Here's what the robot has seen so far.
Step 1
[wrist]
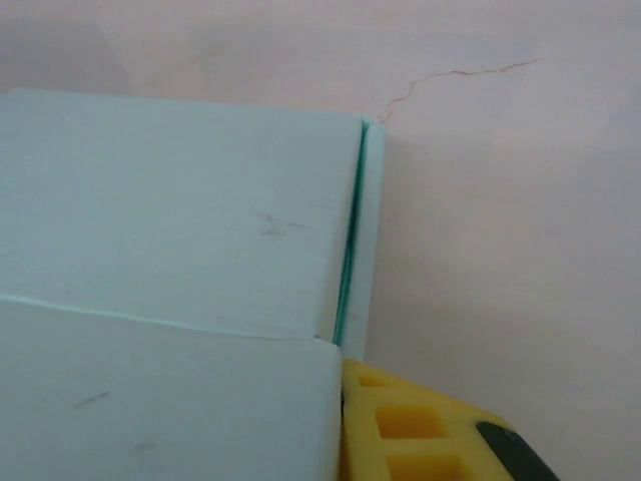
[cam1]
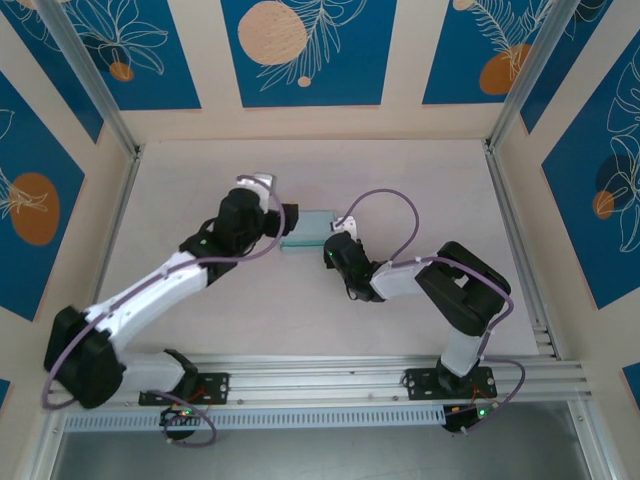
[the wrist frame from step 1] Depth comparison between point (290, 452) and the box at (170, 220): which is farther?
the box at (170, 220)
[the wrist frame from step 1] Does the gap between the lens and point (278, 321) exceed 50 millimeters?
yes
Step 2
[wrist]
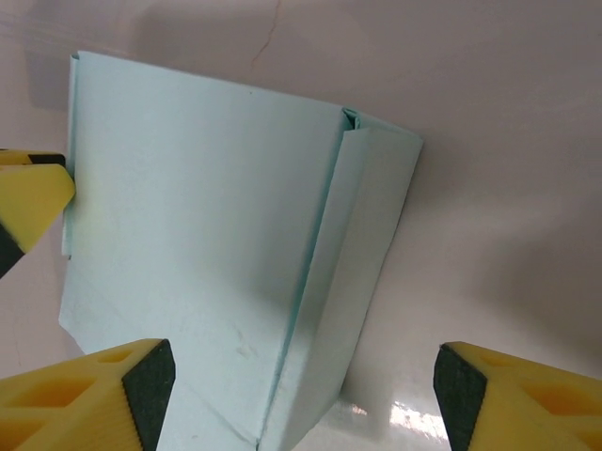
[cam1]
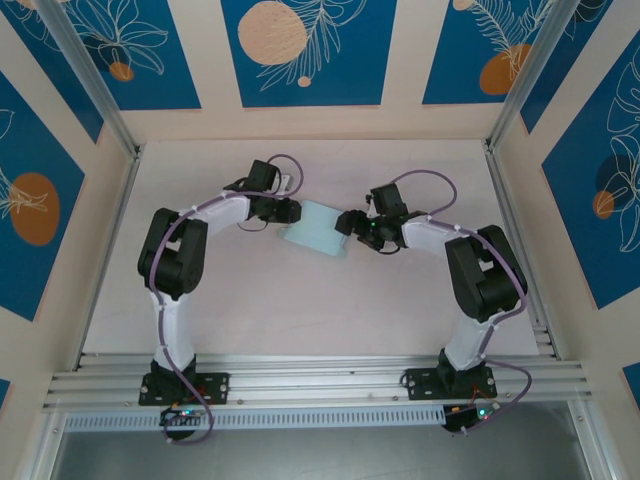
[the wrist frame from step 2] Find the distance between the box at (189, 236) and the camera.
122 millimeters
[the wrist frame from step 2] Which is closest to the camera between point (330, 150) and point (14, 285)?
point (330, 150)
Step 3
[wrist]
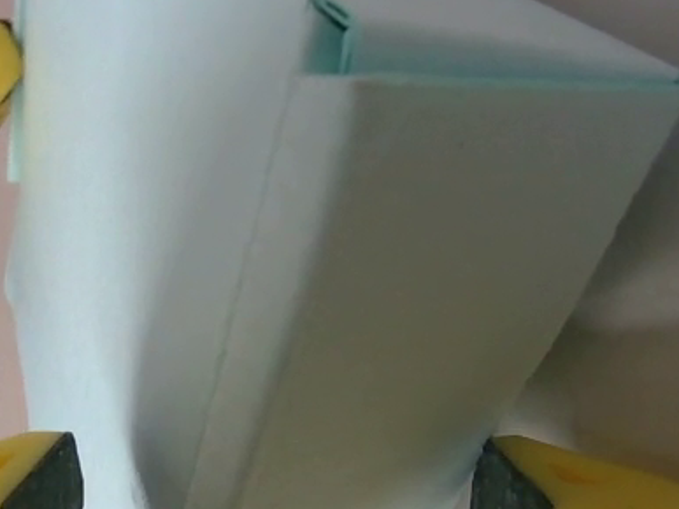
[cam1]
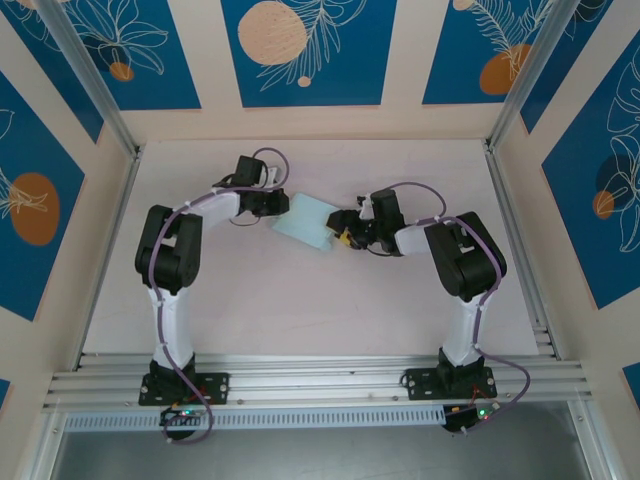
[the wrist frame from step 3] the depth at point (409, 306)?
64 millimeters
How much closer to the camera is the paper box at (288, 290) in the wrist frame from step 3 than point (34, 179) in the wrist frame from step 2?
99 millimeters
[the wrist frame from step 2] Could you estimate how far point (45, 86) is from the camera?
286 millimeters
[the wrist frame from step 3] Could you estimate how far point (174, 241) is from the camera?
81 millimeters
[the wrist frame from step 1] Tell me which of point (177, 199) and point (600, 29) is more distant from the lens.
point (600, 29)
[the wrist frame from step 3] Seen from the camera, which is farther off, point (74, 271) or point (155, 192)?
point (74, 271)
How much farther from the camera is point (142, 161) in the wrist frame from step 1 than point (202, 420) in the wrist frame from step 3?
47 millimeters
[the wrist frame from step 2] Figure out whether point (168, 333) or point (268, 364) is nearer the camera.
point (268, 364)
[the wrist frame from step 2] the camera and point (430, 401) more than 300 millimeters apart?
no
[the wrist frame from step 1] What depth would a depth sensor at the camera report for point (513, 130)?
189 millimeters
